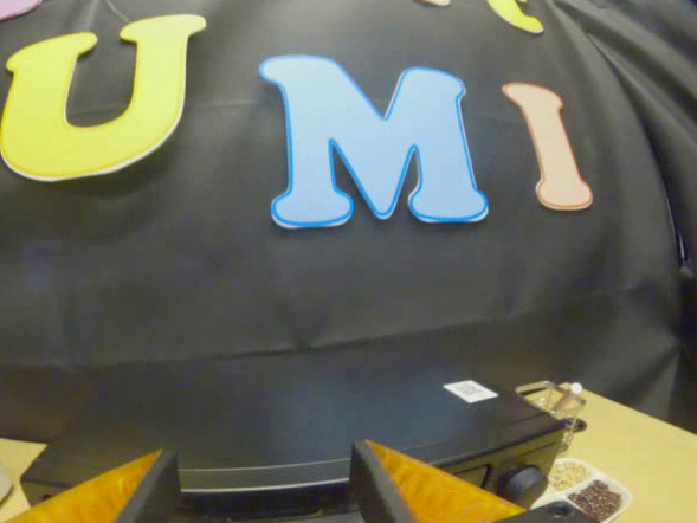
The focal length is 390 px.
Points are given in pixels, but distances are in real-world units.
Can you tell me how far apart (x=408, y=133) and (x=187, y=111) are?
0.34 metres

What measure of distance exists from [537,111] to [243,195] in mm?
657

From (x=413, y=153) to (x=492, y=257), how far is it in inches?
9.01

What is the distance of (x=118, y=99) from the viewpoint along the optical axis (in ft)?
1.47

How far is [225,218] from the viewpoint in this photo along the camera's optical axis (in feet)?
1.61

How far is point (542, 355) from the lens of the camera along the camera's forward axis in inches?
25.46

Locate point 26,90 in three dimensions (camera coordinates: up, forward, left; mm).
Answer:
(338, 383, 485)

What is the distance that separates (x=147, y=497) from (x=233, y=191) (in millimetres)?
465

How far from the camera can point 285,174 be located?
1.702ft

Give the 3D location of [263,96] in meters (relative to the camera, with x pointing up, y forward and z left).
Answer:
(0.285, 0.513, 0.113)

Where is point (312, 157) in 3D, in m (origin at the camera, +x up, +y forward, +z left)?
(0.171, 0.531, 0.046)

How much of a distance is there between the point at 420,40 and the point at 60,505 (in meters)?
0.83

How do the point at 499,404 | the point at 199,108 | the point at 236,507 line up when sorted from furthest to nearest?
the point at 199,108, the point at 499,404, the point at 236,507

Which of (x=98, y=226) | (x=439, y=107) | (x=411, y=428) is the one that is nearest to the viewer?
(x=411, y=428)

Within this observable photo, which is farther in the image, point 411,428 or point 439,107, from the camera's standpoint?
point 439,107

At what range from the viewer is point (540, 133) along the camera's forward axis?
67.6cm

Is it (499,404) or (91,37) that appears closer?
(499,404)

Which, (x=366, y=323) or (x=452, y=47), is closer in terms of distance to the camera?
(x=366, y=323)

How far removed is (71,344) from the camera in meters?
0.41

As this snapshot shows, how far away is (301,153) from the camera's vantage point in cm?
52.5

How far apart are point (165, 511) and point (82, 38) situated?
75.0cm

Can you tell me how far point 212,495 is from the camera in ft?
0.48

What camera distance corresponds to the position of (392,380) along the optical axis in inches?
12.42
